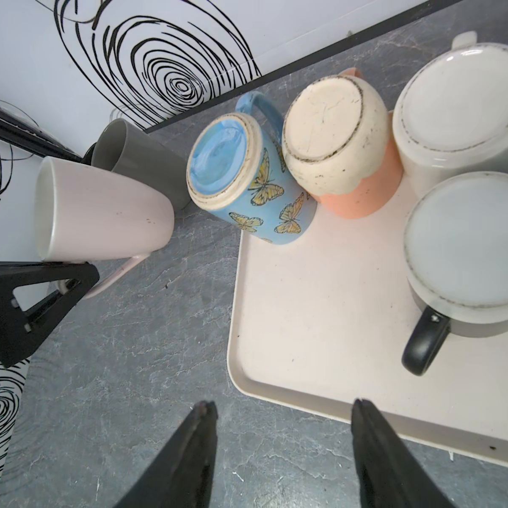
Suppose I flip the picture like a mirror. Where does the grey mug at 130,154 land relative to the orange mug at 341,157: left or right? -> right
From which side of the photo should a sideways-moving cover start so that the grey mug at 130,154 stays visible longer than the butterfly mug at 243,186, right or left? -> right
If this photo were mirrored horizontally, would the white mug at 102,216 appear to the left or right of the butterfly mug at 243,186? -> right
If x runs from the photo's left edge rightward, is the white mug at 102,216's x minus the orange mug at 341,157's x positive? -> no
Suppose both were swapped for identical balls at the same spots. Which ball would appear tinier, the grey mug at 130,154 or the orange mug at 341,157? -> the grey mug
